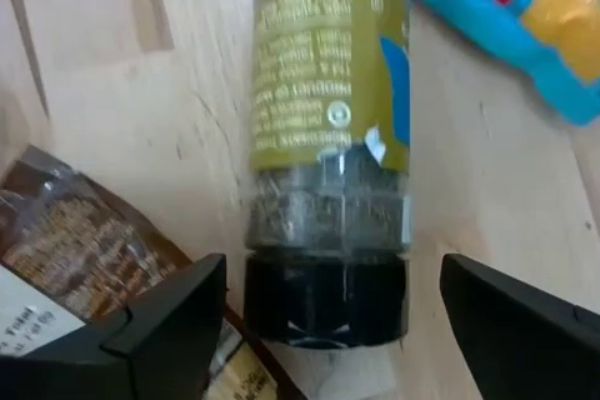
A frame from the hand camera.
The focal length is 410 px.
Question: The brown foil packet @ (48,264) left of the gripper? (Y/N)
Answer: Y

